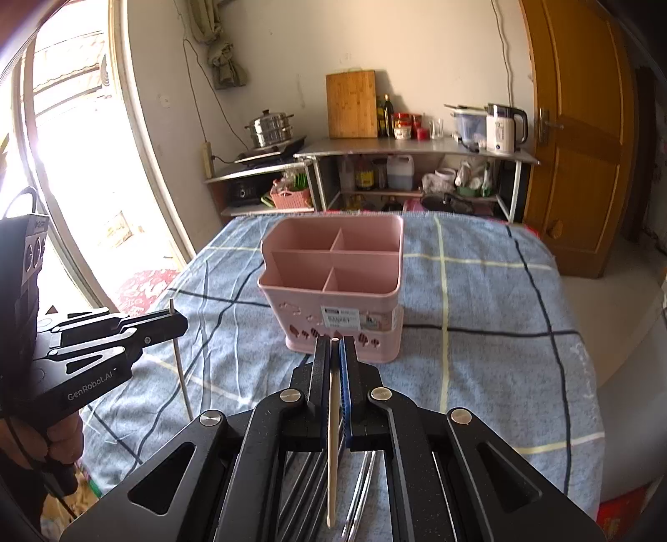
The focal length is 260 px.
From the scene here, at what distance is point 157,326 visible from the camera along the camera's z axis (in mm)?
147

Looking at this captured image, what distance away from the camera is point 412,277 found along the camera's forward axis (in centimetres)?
38.8

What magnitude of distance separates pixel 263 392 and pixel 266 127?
140.8cm

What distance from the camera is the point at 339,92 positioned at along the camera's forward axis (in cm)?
123.4

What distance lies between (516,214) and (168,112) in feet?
6.588

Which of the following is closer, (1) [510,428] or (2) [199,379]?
(1) [510,428]

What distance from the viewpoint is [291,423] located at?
6.6 cm

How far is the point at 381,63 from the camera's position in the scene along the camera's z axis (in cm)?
107.9

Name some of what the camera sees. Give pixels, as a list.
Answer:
- pale wooden chopstick [331, 441]

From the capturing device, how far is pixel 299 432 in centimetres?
6.2

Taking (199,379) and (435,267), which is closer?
(199,379)

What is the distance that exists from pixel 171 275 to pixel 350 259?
211.2 cm

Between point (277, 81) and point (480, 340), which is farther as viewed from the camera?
point (277, 81)

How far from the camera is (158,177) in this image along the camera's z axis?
3.644 ft

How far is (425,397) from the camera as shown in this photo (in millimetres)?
240

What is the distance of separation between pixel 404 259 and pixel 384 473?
0.334 metres

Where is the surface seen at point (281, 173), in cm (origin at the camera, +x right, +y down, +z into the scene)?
(-29.1, -61.6, 138.2)

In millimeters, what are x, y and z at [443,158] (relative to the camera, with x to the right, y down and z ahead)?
(687, -745, 1343)
